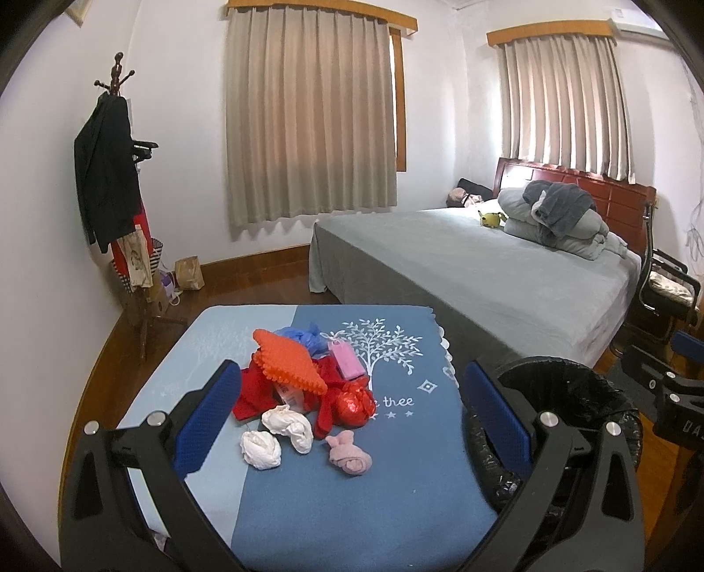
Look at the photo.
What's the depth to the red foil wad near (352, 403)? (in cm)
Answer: 34.8 cm
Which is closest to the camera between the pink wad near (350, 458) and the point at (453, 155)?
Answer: The pink wad near (350, 458)
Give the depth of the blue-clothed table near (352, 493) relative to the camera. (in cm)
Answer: 25.9 cm
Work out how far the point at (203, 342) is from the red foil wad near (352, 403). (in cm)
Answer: 38.9 cm
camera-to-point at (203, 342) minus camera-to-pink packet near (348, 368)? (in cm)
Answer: 9.1 cm
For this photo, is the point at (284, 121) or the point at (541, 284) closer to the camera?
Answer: The point at (541, 284)
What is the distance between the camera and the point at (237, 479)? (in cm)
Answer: 26.5 cm
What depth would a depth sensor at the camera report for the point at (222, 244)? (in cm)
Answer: 209.7 cm
